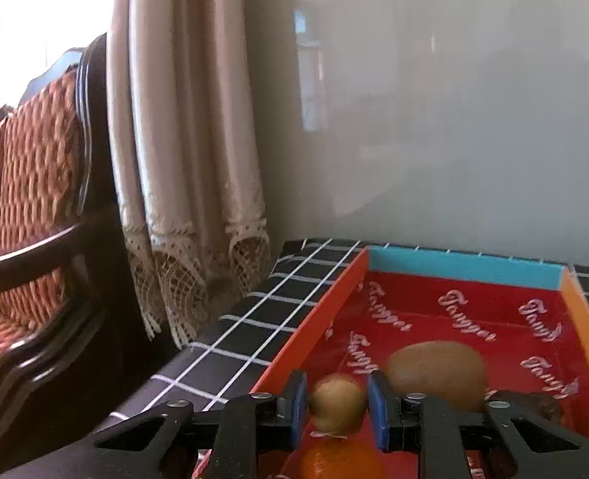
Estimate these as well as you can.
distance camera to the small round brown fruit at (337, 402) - 11.9 centimeters
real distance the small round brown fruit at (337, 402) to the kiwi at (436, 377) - 7.7 centimeters
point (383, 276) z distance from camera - 30.0 centimeters
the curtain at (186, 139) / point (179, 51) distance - 12.4 centimeters
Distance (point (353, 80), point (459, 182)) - 18.6 centimeters
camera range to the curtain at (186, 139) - 48.7 centimeters
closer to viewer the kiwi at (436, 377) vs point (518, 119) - the kiwi at (436, 377)
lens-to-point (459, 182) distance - 43.1 centimeters
